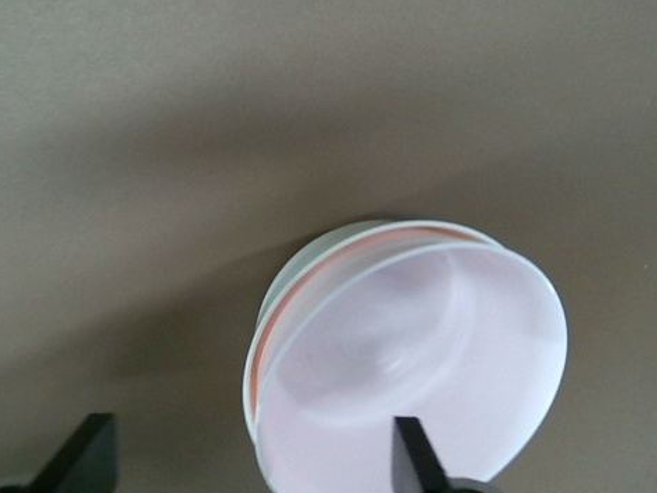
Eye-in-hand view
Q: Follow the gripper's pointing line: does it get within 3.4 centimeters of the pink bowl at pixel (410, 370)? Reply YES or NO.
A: NO
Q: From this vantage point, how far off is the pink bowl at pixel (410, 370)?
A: 25.4 centimeters
